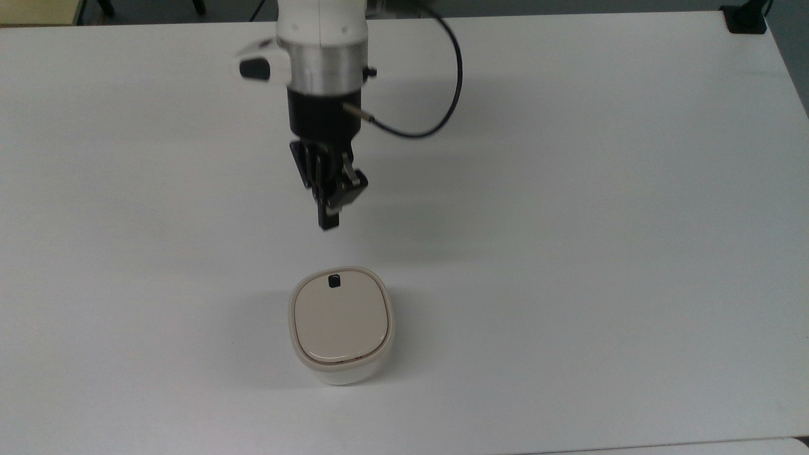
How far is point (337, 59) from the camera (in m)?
0.52
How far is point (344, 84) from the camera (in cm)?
53.6
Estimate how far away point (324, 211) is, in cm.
64.6
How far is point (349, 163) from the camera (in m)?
0.59
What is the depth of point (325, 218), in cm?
65.3
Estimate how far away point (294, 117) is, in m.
0.57
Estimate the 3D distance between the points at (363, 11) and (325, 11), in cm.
4.4
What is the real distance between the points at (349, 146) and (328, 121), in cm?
4.0
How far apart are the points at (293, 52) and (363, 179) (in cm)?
14.3
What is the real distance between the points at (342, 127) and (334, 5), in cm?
11.9
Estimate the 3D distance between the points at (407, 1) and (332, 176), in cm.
19.9
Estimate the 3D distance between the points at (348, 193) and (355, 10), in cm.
18.1
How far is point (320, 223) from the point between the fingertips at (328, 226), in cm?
1.4
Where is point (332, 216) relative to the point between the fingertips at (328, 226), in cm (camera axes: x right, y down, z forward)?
0.7, -1.2, -2.3
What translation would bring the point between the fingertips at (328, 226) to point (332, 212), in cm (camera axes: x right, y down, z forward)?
0.7, -1.6, -2.6
